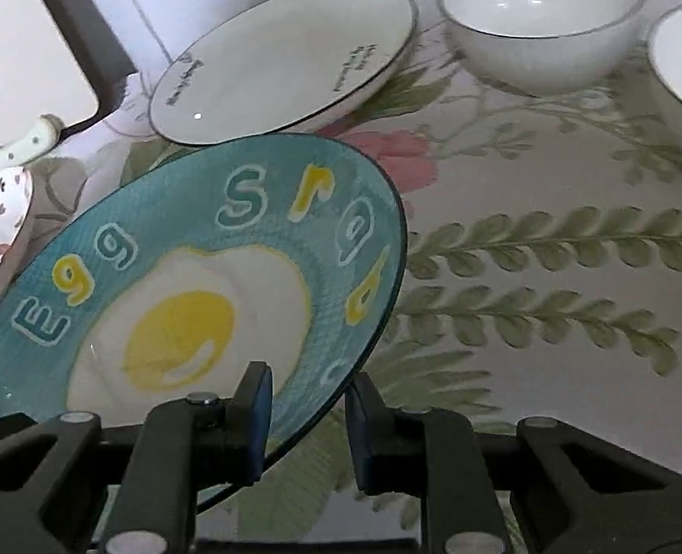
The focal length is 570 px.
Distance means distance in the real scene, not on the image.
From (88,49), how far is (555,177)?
0.411 meters

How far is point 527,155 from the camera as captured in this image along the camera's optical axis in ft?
0.937

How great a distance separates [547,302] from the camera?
23.1 cm

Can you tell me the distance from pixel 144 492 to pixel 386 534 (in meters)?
0.149

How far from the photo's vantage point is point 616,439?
18.6cm

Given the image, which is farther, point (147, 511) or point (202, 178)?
point (202, 178)

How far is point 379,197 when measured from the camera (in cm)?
17.9

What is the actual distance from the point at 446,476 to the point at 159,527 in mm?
39

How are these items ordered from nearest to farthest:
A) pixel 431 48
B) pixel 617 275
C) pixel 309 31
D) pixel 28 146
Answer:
pixel 617 275
pixel 431 48
pixel 309 31
pixel 28 146

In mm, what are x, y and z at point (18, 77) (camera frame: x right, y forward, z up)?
(-305, 458, 189)

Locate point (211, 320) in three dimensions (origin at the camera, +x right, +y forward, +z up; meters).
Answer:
(-0.047, 0.208, -0.016)

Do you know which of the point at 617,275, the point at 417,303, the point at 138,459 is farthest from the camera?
the point at 417,303

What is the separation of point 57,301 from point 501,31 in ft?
0.938

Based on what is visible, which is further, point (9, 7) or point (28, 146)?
point (28, 146)

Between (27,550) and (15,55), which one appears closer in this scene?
(27,550)

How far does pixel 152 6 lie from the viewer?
460 mm

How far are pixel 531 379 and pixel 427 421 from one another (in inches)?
5.23

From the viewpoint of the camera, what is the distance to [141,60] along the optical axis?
506 millimetres

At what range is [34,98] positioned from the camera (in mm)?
473

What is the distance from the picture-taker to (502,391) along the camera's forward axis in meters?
0.214

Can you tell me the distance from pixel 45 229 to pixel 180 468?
1.308 feet

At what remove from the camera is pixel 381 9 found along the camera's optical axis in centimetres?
38.9

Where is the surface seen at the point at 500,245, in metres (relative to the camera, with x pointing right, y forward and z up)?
(0.073, 0.256, 0.014)
